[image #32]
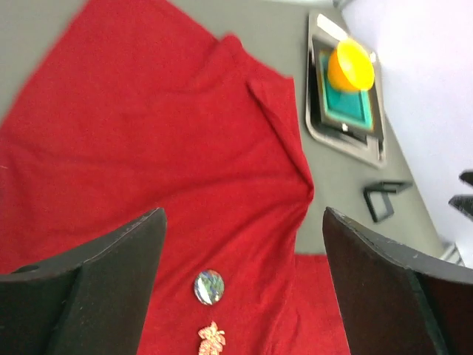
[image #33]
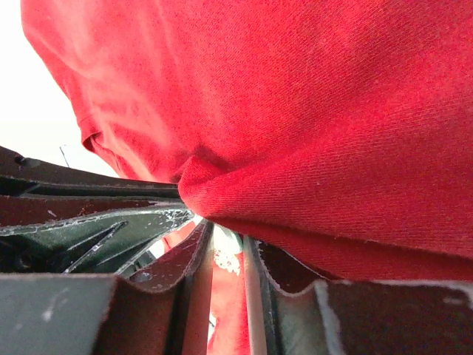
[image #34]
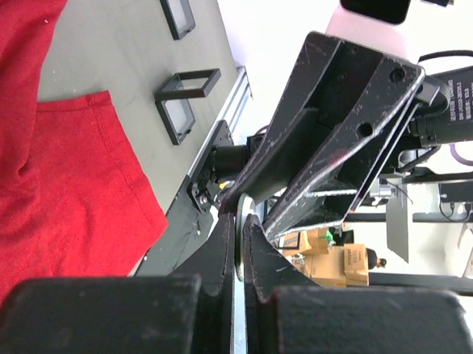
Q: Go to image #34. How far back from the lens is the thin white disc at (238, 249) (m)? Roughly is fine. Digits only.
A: 0.10
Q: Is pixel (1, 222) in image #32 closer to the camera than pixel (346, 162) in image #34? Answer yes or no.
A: no
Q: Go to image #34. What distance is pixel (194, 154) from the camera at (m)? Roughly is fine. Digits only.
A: 0.51
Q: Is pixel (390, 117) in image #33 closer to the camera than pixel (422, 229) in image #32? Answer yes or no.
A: yes
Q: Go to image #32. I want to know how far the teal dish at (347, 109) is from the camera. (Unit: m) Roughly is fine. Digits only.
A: 0.65
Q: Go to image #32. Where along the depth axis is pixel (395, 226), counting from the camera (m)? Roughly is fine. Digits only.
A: 0.65
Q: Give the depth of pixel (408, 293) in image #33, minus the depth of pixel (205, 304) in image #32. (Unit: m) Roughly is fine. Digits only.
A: -0.35
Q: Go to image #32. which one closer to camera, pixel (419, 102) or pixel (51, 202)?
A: pixel (51, 202)
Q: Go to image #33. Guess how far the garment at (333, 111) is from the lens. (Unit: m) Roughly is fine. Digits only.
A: 0.08
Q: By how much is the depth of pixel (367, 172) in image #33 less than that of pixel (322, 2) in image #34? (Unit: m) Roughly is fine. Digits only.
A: 0.53
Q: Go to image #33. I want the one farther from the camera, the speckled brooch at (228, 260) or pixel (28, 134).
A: pixel (28, 134)
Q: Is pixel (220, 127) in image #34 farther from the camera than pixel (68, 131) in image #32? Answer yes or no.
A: yes
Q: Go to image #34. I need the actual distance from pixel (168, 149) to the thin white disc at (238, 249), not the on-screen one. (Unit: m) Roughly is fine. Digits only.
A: 0.36
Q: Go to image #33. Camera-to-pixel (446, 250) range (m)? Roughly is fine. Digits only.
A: 0.08
